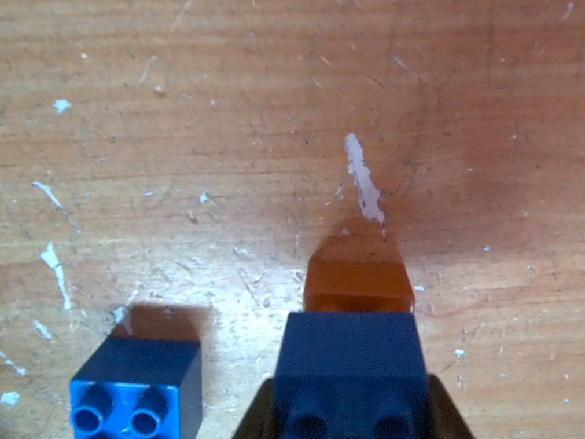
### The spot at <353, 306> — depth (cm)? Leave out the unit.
11.0

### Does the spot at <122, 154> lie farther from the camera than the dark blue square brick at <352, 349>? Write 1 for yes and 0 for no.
1

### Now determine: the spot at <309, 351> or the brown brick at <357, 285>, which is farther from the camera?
brown brick at <357, 285>

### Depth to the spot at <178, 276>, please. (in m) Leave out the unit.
0.136

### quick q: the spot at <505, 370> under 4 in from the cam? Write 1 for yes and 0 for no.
0

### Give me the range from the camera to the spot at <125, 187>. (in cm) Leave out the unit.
12.8

